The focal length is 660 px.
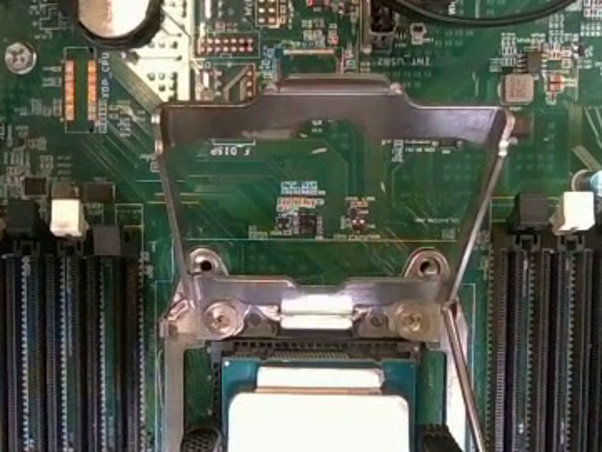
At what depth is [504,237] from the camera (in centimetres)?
16.2

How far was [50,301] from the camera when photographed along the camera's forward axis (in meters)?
0.16

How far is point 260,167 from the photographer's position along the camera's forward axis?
16.5 centimetres

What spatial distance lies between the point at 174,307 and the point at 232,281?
0.65 inches

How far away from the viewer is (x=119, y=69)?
16.3 cm

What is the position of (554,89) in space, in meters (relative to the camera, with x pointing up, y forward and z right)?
(0.034, 0.166, 0.062)

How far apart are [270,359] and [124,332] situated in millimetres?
37

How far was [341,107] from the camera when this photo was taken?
0.11 metres

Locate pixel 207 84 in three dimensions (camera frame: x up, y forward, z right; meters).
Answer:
(0.035, 0.164, -0.023)

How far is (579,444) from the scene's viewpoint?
165 millimetres

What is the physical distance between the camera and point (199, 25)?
163 mm

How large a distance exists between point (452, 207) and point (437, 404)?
0.05m

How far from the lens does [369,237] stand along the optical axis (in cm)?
16.5

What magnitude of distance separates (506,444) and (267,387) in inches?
2.45

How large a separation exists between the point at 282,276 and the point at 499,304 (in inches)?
2.12

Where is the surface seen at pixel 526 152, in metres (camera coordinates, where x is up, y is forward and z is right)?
(0.018, 0.166, 0.055)

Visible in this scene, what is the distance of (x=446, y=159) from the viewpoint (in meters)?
0.17

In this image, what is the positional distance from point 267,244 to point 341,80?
6.7 centimetres
